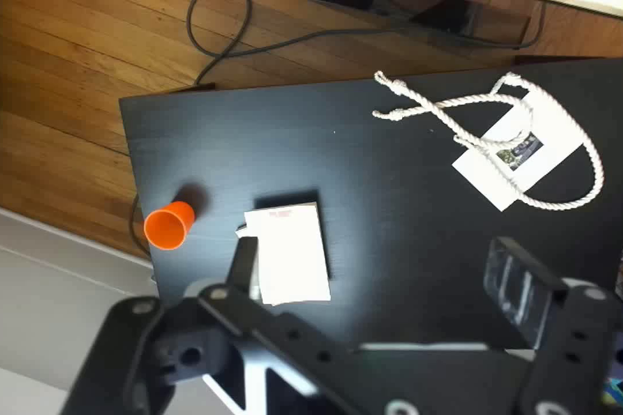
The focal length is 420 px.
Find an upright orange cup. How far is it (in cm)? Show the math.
Pixel: (168, 226)
Edges: (146, 239), (195, 215)
Span in the image = √((195 - 146)² + (239 - 215)²) = 55 px
Physical span ≈ 9.9 cm
Distance from the camera = focal length · physical span / span in the image = 420 · 9.9 / 55 = 75.6 cm
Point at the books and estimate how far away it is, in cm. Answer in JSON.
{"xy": [292, 256], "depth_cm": 82.8}
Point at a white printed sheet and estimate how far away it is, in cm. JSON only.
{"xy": [551, 124], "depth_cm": 70.6}
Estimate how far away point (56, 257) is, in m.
1.362
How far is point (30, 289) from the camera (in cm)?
119.8
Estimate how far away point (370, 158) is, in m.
0.761
